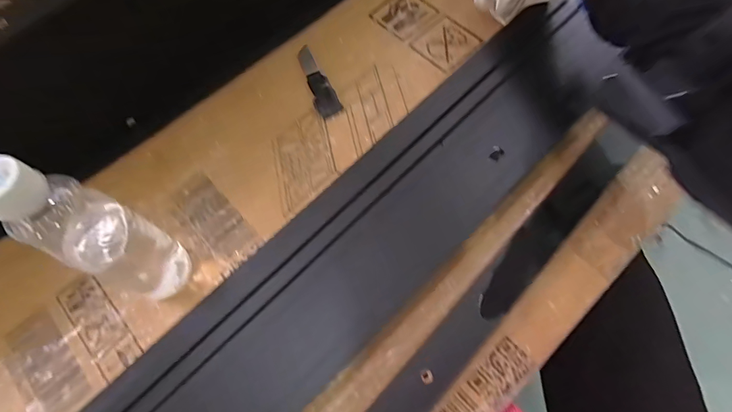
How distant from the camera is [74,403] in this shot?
344 millimetres

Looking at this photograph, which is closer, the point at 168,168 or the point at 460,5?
the point at 168,168

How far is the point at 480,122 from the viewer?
389mm

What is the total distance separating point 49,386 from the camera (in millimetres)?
351

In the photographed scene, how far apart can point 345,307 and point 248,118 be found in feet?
0.770

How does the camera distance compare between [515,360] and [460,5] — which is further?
[460,5]

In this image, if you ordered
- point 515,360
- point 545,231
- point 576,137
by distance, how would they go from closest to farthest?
point 515,360
point 545,231
point 576,137

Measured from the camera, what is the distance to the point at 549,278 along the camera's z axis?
35.4 centimetres

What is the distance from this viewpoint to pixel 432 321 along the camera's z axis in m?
0.350

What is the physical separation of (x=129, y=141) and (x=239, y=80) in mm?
137

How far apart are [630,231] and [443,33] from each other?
0.949 feet

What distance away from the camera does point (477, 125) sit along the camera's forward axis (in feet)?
1.270

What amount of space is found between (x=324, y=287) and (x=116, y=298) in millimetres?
201

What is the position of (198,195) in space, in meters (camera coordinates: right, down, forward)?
(-0.173, -0.011, 0.414)

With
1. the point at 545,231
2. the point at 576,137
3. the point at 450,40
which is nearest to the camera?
the point at 545,231

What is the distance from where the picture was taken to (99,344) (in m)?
0.364

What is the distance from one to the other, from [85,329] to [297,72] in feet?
1.096

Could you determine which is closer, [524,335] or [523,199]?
[524,335]

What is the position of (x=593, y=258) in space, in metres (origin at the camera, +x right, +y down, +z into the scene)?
(0.205, 0.047, 0.361)

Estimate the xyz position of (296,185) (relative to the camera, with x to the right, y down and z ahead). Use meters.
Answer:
(-0.072, -0.021, 0.414)

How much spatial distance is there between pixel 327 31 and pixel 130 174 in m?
0.274

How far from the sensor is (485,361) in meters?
0.333

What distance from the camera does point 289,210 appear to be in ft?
1.323
